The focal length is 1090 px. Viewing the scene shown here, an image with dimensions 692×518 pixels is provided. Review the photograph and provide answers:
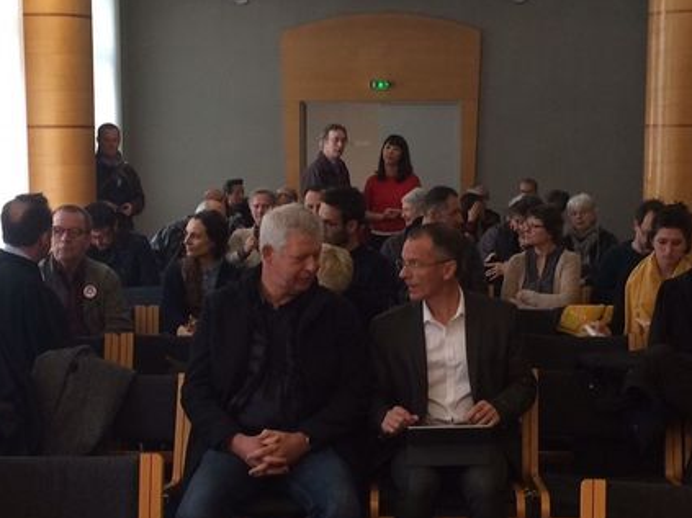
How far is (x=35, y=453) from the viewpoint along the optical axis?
3.78 m

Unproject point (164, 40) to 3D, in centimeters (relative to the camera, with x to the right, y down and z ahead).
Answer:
(-223, -269, 1333)

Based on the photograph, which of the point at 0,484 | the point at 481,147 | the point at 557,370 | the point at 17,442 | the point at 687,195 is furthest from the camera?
the point at 481,147

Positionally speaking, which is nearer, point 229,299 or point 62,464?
point 62,464

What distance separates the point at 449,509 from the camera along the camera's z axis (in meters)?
3.69

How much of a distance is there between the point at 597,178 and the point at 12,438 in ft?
34.2

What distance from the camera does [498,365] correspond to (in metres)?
3.80

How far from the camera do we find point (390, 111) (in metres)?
13.6

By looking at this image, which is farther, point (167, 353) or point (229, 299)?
point (167, 353)

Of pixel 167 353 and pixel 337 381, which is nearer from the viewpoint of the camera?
pixel 337 381

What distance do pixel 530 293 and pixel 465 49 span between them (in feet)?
24.6

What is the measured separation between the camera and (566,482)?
155 inches

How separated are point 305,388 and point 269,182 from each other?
9889mm

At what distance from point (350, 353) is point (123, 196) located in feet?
19.9

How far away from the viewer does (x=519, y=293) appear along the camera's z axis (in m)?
6.21

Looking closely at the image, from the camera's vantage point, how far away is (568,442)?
4.63 metres

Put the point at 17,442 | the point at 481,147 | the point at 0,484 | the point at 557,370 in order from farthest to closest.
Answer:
1. the point at 481,147
2. the point at 557,370
3. the point at 17,442
4. the point at 0,484

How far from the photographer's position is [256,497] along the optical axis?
12.0 feet

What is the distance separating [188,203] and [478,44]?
404 cm

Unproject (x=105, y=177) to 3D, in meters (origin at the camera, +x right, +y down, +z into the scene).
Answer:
(-2.08, -0.71, 9.46)

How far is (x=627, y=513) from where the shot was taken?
8.23 ft

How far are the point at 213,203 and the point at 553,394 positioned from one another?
14.5ft

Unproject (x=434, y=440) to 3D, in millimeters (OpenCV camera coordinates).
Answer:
(294, 604, 3615)
